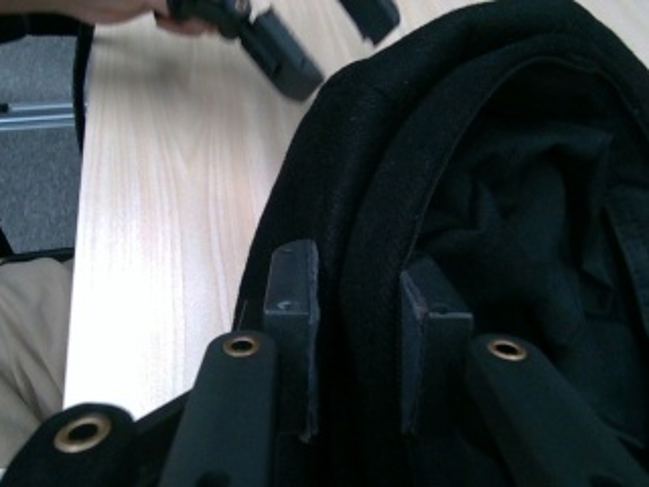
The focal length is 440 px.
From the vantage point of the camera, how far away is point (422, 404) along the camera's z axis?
7.4 cm

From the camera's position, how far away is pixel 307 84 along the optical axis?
20.9 centimetres

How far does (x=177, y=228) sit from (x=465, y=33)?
0.206 meters

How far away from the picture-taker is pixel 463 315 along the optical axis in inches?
2.74

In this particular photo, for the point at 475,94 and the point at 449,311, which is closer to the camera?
the point at 449,311

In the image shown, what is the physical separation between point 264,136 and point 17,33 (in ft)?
0.643

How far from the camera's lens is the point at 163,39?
345 millimetres

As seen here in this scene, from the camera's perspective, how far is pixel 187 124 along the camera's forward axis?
0.303m

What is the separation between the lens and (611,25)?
0.406 metres

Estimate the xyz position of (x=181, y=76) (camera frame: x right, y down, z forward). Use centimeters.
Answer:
(-10.8, -12.6, 32.6)

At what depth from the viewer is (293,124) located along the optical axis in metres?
0.312

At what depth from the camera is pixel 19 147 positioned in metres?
1.075

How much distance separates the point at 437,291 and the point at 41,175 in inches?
47.79

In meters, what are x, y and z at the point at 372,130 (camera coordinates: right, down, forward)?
(0.010, -0.023, 0.092)

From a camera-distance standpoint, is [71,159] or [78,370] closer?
[78,370]

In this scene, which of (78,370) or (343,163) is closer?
(343,163)

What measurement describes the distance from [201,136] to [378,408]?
0.259 metres
